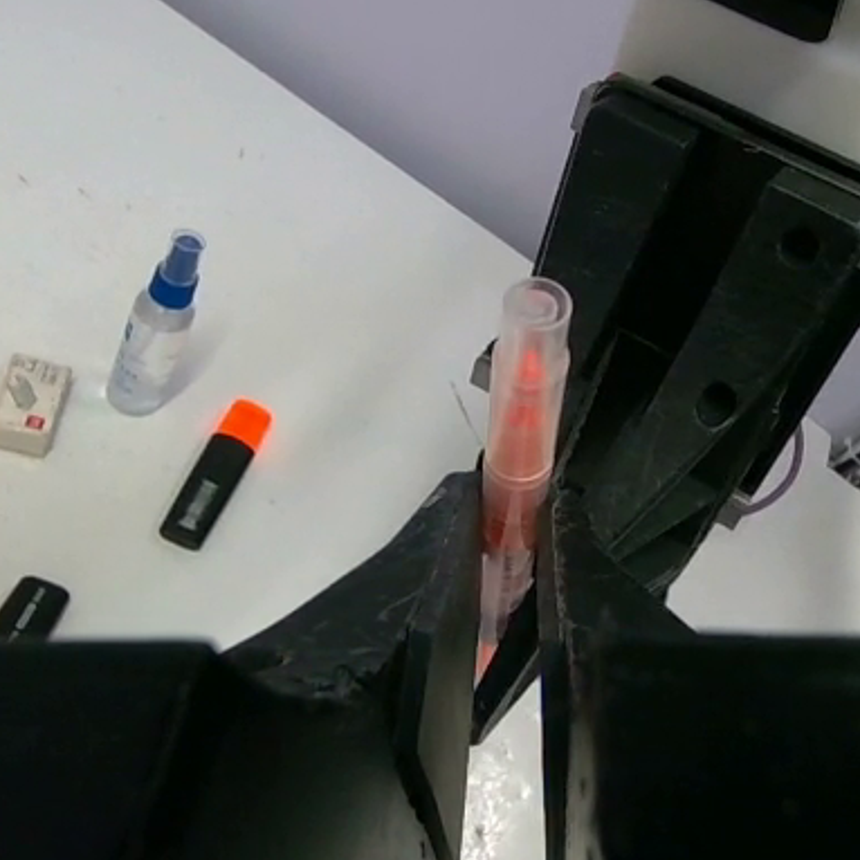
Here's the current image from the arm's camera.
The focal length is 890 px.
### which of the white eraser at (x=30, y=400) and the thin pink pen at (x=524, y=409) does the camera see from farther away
white eraser

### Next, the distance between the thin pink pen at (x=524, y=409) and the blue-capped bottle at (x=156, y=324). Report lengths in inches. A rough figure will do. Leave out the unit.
16

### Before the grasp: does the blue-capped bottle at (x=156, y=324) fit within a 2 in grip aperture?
Yes.

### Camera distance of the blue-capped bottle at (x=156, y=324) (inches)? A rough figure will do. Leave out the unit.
18

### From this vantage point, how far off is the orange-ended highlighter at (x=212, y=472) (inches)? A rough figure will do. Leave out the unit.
20

